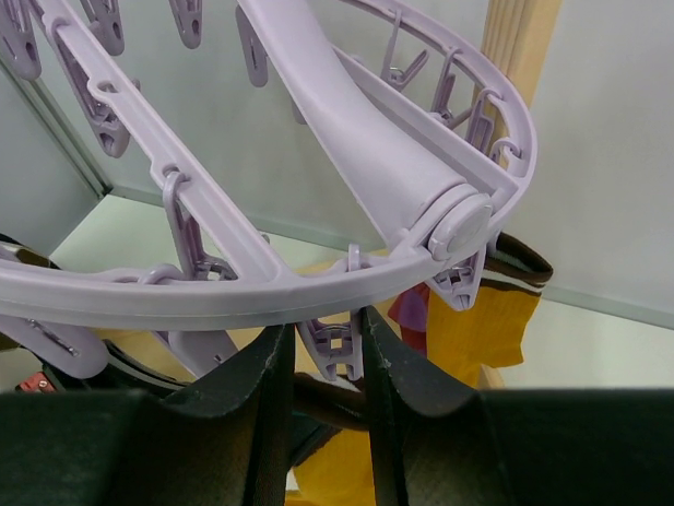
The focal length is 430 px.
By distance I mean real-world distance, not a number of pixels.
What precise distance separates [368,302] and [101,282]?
2.74 inches

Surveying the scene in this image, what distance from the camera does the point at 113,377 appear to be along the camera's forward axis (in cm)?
17.1

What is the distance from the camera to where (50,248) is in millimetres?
745

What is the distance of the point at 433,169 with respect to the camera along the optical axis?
13.5 cm

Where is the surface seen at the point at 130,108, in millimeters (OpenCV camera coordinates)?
(-78, -54, 159)

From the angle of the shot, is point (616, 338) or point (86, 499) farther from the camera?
point (616, 338)

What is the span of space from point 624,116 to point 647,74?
40mm

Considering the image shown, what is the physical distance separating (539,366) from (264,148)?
17.93 inches

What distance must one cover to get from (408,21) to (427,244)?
181 mm

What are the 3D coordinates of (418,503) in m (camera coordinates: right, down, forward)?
(0.012, 0.037, 0.063)

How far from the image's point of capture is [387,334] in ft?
0.377

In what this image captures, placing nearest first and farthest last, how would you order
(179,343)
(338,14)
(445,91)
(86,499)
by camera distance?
(86,499) → (179,343) → (445,91) → (338,14)

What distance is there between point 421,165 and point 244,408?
0.318 feet

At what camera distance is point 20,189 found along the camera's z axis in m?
0.684

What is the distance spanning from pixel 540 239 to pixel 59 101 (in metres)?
0.748

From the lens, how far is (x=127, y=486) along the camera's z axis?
0.108ft

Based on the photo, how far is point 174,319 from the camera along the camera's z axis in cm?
10.3

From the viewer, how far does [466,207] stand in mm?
126

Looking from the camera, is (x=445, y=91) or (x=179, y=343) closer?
(x=179, y=343)

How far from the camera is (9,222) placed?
683 millimetres

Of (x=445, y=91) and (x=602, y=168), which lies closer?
(x=445, y=91)

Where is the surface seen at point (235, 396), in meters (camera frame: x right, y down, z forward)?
(-0.018, 0.025, 0.075)

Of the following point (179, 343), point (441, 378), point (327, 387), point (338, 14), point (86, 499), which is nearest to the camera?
point (86, 499)
